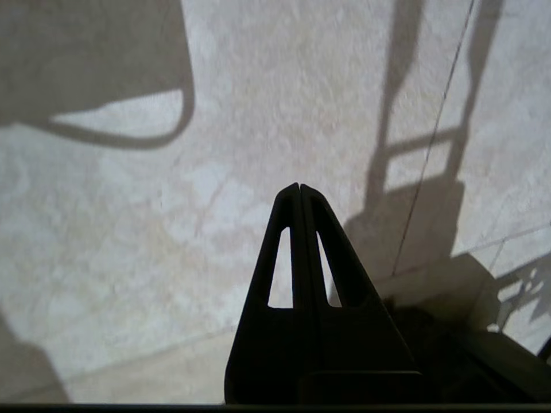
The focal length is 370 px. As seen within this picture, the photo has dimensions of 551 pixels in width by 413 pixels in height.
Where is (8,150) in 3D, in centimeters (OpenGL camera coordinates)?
(-14.4, 3.0, -19.7)

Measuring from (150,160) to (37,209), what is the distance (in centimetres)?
7.2

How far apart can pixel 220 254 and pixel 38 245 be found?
0.127 metres

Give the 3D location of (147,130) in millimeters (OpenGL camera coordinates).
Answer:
(-78, 46, -226)

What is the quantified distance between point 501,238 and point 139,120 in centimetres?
49.4

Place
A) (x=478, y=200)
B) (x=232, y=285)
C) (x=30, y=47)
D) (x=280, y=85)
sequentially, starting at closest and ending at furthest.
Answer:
(x=30, y=47)
(x=280, y=85)
(x=232, y=285)
(x=478, y=200)

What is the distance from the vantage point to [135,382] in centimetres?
33.0

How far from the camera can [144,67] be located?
0.683ft

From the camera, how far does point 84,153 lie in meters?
0.216

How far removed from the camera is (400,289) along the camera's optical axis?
457 millimetres

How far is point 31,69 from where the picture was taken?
185mm

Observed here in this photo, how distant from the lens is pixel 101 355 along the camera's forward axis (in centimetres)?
29.7

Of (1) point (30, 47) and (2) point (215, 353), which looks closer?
(1) point (30, 47)

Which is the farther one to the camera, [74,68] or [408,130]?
[408,130]

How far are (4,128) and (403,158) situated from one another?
0.981 feet

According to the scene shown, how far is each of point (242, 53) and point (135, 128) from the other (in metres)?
0.079

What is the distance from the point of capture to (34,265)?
235mm

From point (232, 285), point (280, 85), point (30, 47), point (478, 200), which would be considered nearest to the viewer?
point (30, 47)

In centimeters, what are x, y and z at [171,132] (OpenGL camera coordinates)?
(-6.6, 4.7, -23.4)

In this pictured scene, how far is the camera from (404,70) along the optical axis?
0.293 metres

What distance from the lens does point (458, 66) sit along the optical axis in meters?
0.317

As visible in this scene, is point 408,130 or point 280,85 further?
point 408,130

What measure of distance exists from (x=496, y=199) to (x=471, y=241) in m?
0.061
